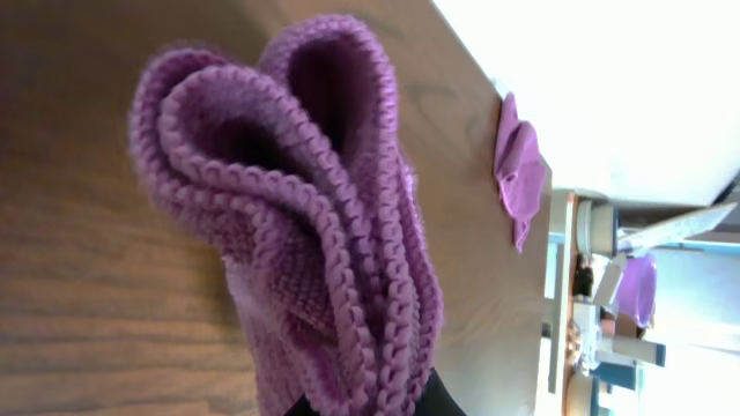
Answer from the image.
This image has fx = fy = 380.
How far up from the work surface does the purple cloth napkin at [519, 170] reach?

about 3.3 centimetres

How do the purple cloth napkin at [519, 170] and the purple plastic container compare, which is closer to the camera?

the purple cloth napkin

